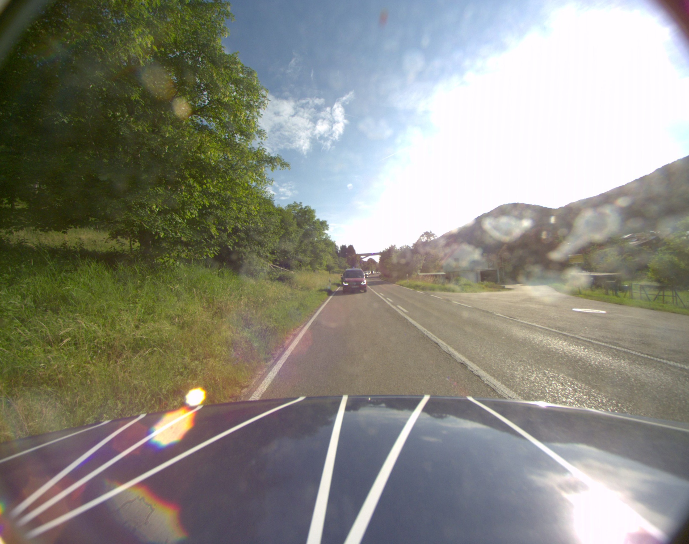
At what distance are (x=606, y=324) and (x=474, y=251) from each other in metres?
45.5

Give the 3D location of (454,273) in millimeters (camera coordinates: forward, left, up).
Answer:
(42746, -19273, 112)

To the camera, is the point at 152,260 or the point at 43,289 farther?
the point at 152,260

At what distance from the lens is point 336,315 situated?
9192mm

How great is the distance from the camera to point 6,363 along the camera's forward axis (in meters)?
3.40

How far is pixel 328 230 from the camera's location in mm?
42638

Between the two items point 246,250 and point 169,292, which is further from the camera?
point 246,250

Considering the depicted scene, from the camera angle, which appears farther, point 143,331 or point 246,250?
point 246,250

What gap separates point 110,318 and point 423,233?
39.5m

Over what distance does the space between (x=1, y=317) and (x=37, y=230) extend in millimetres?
3816

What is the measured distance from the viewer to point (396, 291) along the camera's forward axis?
720 inches

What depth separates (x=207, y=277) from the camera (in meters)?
9.59

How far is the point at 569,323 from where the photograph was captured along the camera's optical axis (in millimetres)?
7112

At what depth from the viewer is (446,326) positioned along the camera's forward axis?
22.5ft

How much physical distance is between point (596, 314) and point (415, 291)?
10.1 meters

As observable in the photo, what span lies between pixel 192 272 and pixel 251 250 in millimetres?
4963

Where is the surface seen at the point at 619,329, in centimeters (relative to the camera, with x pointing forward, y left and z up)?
(648, -732, -146)

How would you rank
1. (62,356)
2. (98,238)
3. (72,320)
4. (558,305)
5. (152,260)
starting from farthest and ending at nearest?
(98,238) > (558,305) > (152,260) > (72,320) > (62,356)

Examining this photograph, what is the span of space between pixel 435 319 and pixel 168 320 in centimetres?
743

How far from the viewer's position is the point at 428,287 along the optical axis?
63.5ft

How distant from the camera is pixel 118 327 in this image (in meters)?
5.03

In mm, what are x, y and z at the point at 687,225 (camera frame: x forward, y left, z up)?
(26377, -37270, 5316)

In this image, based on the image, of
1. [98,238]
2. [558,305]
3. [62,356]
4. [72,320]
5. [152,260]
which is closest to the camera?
[62,356]
